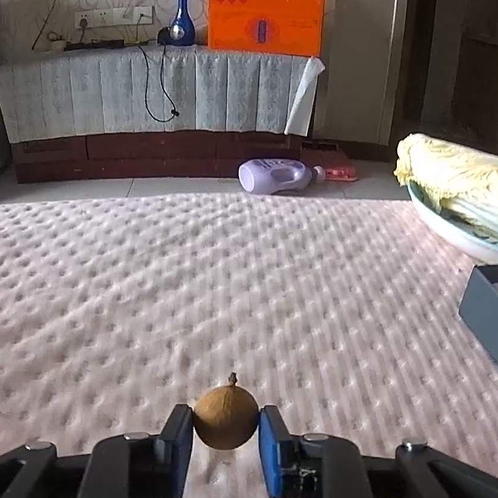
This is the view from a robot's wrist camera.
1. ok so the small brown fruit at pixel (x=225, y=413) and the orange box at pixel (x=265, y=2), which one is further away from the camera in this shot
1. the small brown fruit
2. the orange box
2. the orange box
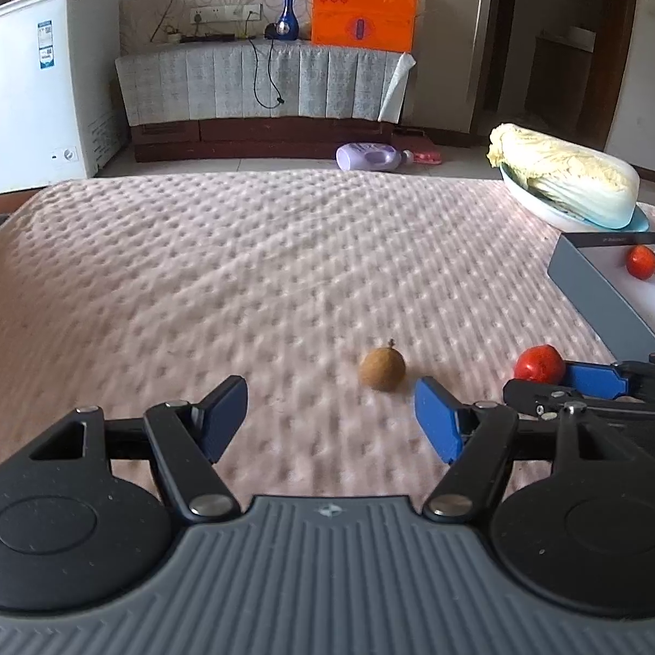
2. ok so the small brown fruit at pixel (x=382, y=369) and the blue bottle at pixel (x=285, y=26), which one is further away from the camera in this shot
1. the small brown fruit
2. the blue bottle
2. the blue bottle
